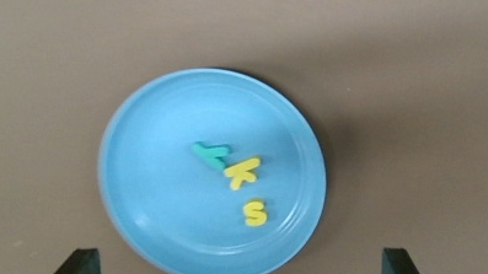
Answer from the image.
**Question:** Where is the round blue plate @ x=140, y=173 left-right relative to the gripper fingers, and how far?
**Answer:** 10.9 cm left

**Question:** how far till the fingertips are even with the round blue plate @ x=140, y=173
**Answer:** 25.9 cm

